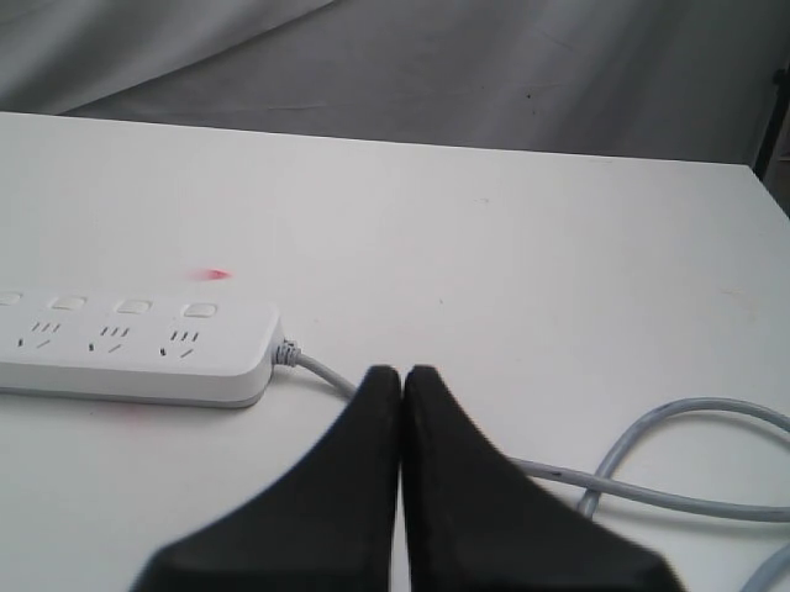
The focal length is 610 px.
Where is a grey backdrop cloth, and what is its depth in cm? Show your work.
Pixel: (657, 79)
Endpoints: (148, 81), (769, 81)
Apparent size = 769 - 148 = 621 px
True size ≈ 116.7 cm
Distance = focal length × true size / apparent size = 610 × 116.7 / 621 = 114.6 cm
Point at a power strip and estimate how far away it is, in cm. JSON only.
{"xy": [69, 344], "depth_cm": 35.1}
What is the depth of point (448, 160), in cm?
65.6
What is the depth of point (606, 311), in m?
0.441
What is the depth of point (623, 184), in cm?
61.8
